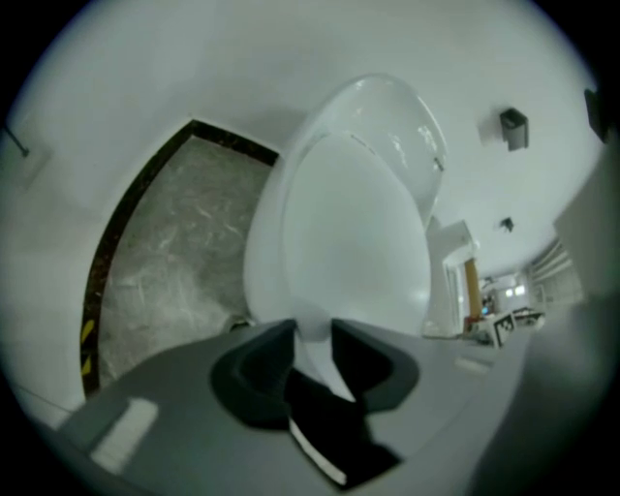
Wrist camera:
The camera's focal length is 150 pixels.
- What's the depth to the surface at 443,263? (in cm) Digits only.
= 71.3
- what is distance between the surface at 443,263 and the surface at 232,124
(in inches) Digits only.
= 52.6
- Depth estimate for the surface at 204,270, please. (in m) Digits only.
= 0.409
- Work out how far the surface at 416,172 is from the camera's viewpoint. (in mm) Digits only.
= 316
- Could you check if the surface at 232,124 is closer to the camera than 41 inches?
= Yes.
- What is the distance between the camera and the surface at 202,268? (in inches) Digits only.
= 16.0
